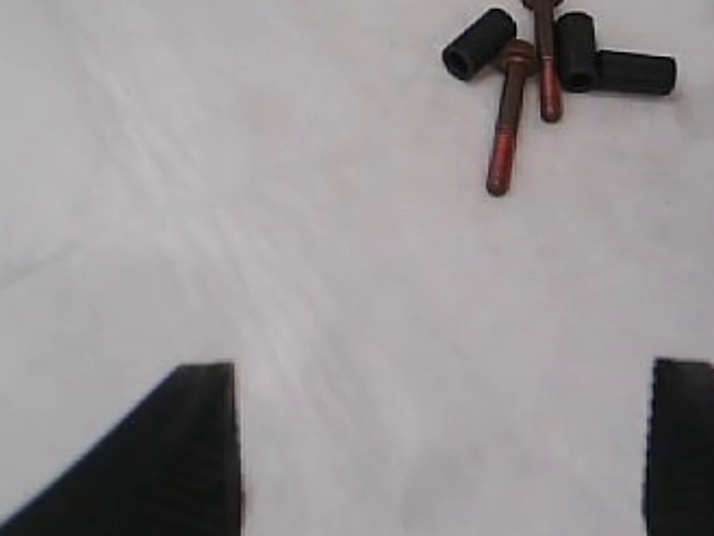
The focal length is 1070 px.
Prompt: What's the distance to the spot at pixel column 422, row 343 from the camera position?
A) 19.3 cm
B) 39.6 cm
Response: B

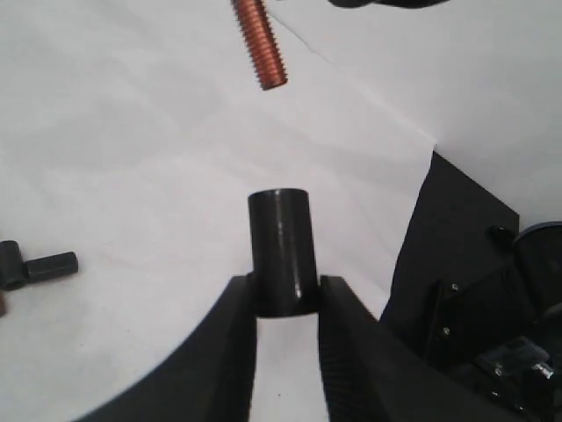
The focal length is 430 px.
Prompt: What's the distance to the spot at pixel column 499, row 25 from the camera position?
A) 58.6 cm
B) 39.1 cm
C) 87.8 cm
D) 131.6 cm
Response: A

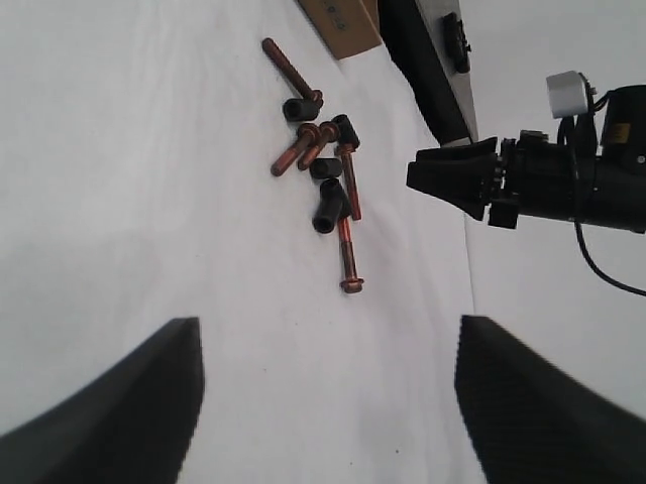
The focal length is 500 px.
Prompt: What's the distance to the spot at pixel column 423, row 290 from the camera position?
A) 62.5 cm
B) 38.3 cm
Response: A

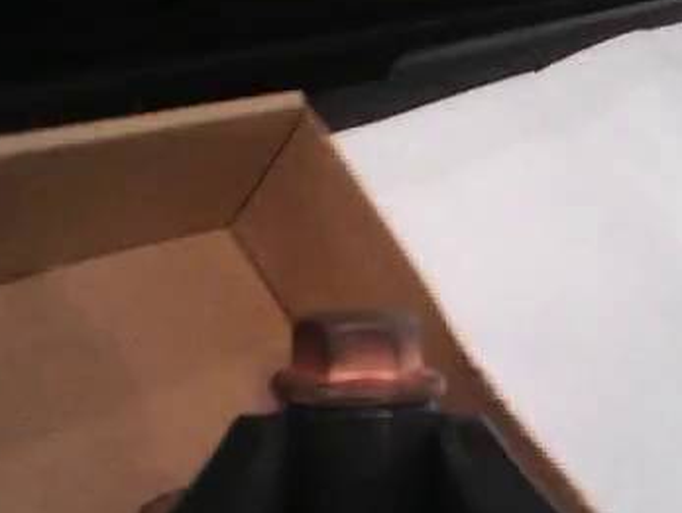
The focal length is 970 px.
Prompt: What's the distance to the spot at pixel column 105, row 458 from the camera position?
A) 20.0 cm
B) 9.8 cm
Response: A

